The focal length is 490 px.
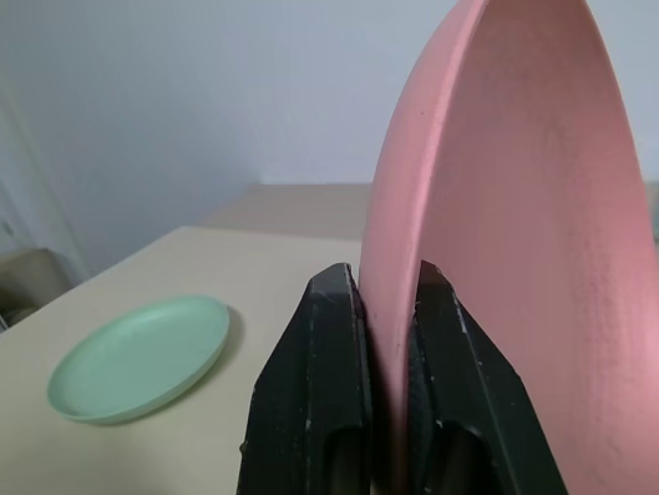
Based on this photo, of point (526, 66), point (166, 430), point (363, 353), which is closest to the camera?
point (363, 353)

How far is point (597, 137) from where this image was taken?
18.4 centimetres

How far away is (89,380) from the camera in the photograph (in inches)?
20.33

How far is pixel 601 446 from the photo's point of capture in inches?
7.29

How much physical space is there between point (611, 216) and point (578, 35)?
3.10 inches

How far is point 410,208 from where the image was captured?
6.9 cm

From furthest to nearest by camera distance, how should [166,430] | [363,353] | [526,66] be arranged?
[166,430] > [526,66] > [363,353]

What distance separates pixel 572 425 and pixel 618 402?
0.024m

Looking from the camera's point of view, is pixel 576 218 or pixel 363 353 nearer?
pixel 363 353

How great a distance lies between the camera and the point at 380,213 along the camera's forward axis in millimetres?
76

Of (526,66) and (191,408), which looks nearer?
(526,66)

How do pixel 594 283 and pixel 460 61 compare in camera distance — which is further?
pixel 594 283

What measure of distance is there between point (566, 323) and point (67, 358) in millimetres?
526

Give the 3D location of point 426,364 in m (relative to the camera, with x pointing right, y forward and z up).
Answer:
(0.012, 0.062, -0.015)

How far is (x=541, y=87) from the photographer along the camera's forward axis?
0.528 feet

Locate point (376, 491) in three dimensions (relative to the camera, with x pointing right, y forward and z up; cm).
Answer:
(0.7, 6.9, -3.4)

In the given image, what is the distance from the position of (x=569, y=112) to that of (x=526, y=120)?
2.4 cm

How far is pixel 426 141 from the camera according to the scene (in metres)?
0.070

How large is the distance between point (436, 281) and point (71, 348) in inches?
22.91

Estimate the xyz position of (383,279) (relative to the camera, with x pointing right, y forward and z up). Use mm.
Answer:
(8, 71, -5)

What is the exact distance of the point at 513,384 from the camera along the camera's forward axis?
0.064 meters

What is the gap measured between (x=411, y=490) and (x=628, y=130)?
0.173m

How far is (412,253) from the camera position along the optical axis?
0.222ft
